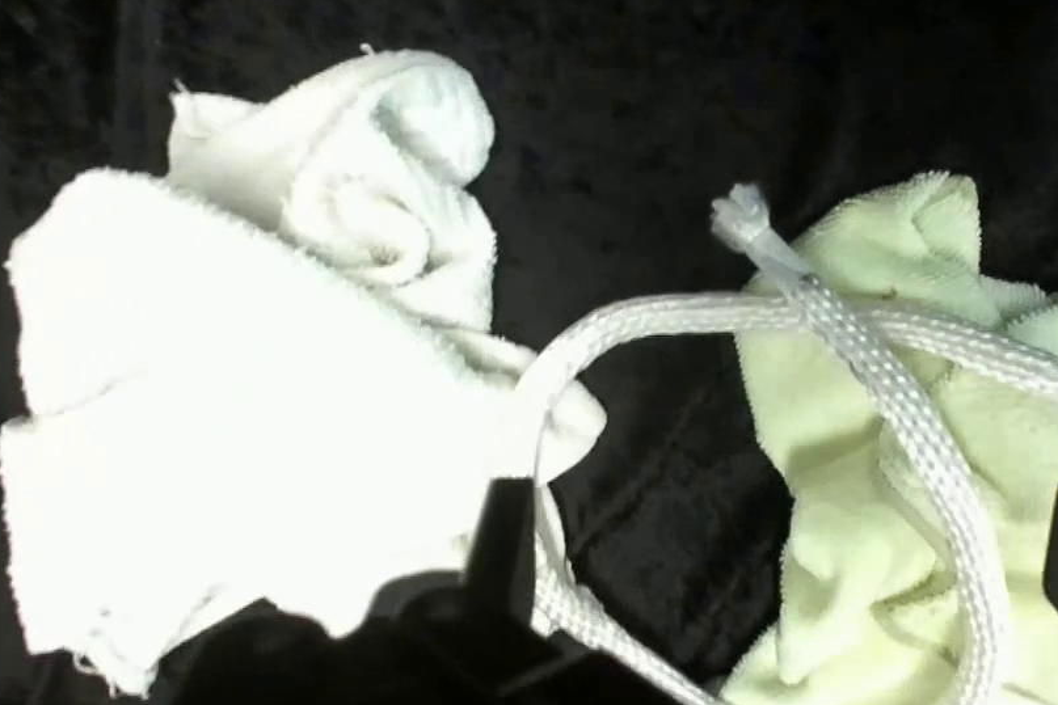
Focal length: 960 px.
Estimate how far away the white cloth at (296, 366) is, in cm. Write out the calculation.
Actual size ≈ 14.5 cm
Edges: (27, 414), (488, 333)
Apparent size = √((488 - 27)² + (414 - 333)²) = 468 px
Depth = focal length · actual size / apparent size = 960 · 14.5 / 468 = 29.7 cm
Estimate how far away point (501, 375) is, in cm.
32.1
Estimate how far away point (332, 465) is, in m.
0.309
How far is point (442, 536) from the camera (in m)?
0.330
